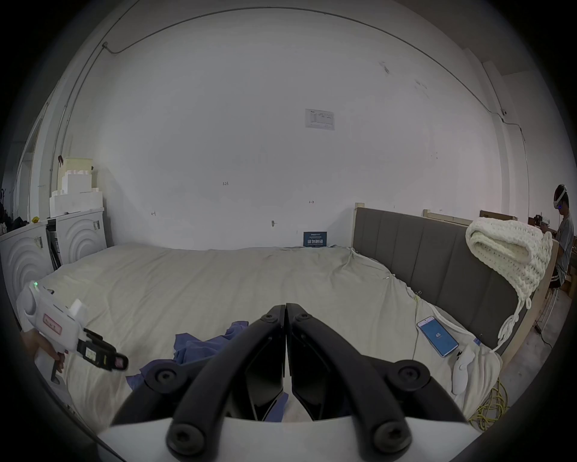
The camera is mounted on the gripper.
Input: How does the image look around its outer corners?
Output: Dark, with heavy black vignetting.
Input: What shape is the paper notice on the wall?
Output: Rectangular.
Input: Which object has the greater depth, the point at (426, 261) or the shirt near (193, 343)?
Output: point at (426, 261)
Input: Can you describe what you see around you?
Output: I see a bed with a pale sheet and a grey padded headboard, set against a large plain white wall. My dark gripper fingers are in the foreground near some crumpled blue fabric, and another white gripper device is on the left. A phone lies near the headboard, which has a cream knitted item draped over it, and a person is at the far right.
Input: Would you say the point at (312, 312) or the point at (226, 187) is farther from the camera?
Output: point at (226, 187)
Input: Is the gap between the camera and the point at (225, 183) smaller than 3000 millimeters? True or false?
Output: true
